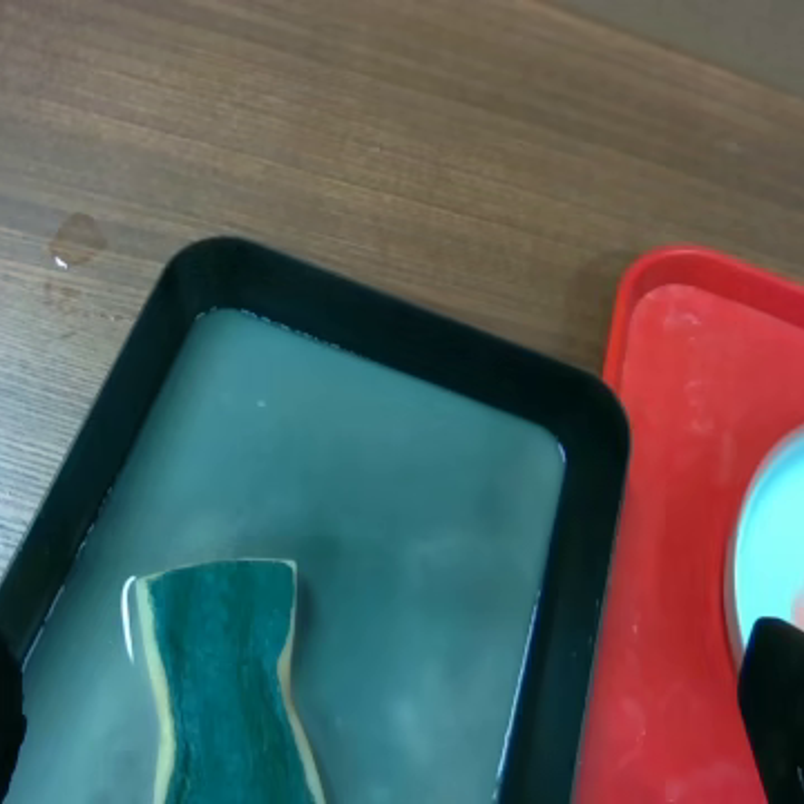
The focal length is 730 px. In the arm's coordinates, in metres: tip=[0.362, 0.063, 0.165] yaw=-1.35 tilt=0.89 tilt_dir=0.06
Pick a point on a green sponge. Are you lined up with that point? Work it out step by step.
Green sponge: pixel (224, 684)
Where the gripper would land if lowered vertically: (284, 697)
Gap right in the image ≈ -0.019 m
Gap up in the image ≈ 0.003 m
Image right, in the arm's axes = (cos(yaw), sin(yaw)) = (cos(-1.35), sin(-1.35)) = (0.219, -0.976)
Image up, in the arm's axes = (-sin(yaw), cos(yaw)) = (0.976, 0.219)
Move = gap right × image right + gap up × image up = -0.019 × (0.219, -0.976) + 0.003 × (0.976, 0.219) = (-0.001, 0.019) m
Goal = tip + move = (0.362, 0.063) + (-0.001, 0.019) = (0.361, 0.082) m
Distance to move = √((-0.001)² + 0.019²) = 0.019 m
Lined up (within 0.02 m)? 0.019 < 0.02, so yes
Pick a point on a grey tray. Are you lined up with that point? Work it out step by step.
Grey tray: pixel (380, 467)
Where the gripper would land if lowered vertically: (284, 697)
Gap right in the image ≈ 0.035 m
Gap up in the image ≈ 0.088 m
Image right, in the arm's axes = (cos(yaw), sin(yaw)) = (cos(-1.35), sin(-1.35)) = (0.219, -0.976)
Image up, in the arm's axes = (-sin(yaw), cos(yaw)) = (0.976, 0.219)
Move = gap right × image right + gap up × image up = 0.035 × (0.219, -0.976) + 0.088 × (0.976, 0.219) = (0.094, -0.015) m
Goal = tip + move = (0.362, 0.063) + (0.094, -0.015) = (0.456, 0.048) m
Distance to move = √(0.094² + (-0.015)²) = 0.095 m
Lined up (within 0.02 m)? 0.095 ≥ 0.02, so no
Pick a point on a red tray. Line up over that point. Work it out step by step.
Red tray: pixel (682, 492)
Where the gripper would land if lowered vertically: (284, 697)
Gap right in the image ≈ 0.171 m
Gap up in the image ≈ 0.087 m
Image right, in the arm's axes = (cos(yaw), sin(yaw)) = (cos(-1.35), sin(-1.35)) = (0.219, -0.976)
Image up, in the arm's axes = (-sin(yaw), cos(yaw)) = (0.976, 0.219)
Move = gap right × image right + gap up × image up = 0.171 × (0.219, -0.976) + 0.087 × (0.976, 0.219) = (0.122, -0.148) m
Goal = tip + move = (0.362, 0.063) + (0.122, -0.148) = (0.484, -0.085) m
Distance to move = √(0.122² + (-0.148)²) = 0.192 m
Lined up to begin with (within 0.02 m)? 0.192 ≥ 0.02, so no
